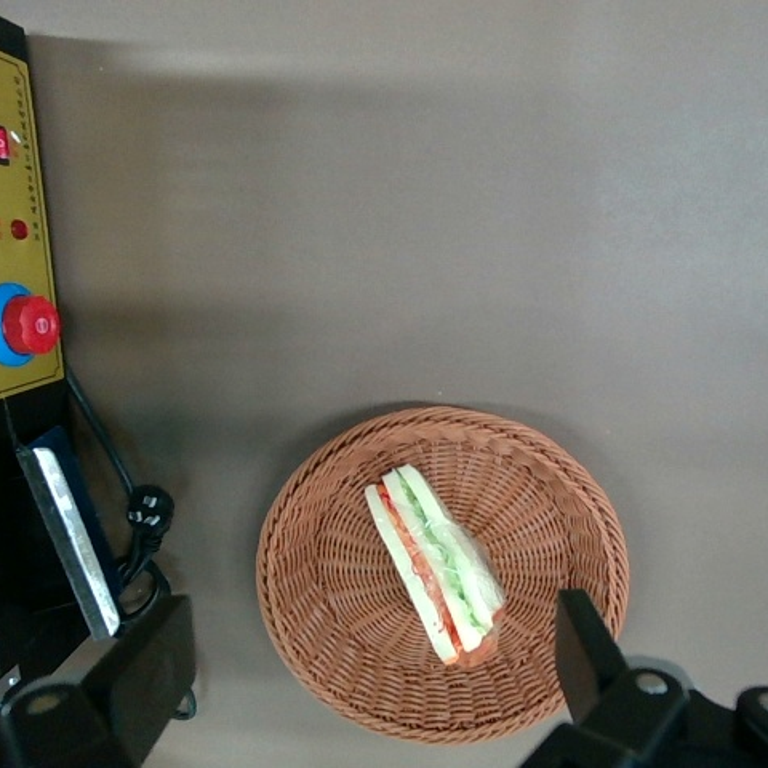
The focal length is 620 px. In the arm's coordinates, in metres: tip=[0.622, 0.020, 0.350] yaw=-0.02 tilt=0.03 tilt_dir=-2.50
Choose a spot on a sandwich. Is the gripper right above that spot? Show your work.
Sandwich: at (456, 592)
Going straight down, the gripper lands at: (449, 377)
Gap right in the picture ≈ 0.007 m
Gap up in the picture ≈ -0.133 m
Picture right, in the arm's axes = (cos(yaw), sin(yaw)) = (cos(-0.02), sin(-0.02)) = (1.000, -0.020)
Picture up, in the arm's axes = (-sin(yaw), cos(yaw)) = (0.020, 1.000)
Move = gap right × picture right + gap up × picture up = 0.007 × (1.000, -0.020) + (-0.133) × (0.020, 1.000) = (0.004, -0.133) m
Target = tip + move = (0.622, 0.020) + (0.004, -0.133) = (0.626, -0.113) m
Distance to move = √(0.004² + (-0.133)²) = 0.133 m
Lined up (within 0.02 m)? 0.133 ≥ 0.02, so no
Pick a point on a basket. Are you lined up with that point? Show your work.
Basket: at (346, 631)
Going straight down, the gripper lands at: (449, 377)
Gap right in the picture ≈ -0.093 m
Gap up in the picture ≈ -0.227 m
Picture right, in the arm's axes = (cos(yaw), sin(yaw)) = (cos(-0.02), sin(-0.02)) = (1.000, -0.020)
Picture up, in the arm's axes = (-sin(yaw), cos(yaw)) = (0.020, 1.000)
Move = gap right × picture right + gap up × picture up = -0.093 × (1.000, -0.020) + (-0.227) × (0.020, 1.000) = (-0.098, -0.225) m
Target = tip + move = (0.622, 0.020) + (-0.098, -0.225) = (0.524, -0.205) m
Distance to move = √((-0.098)² + (-0.225)²) = 0.245 m
Lined up (within 0.02 m)? 0.245 ≥ 0.02, so no
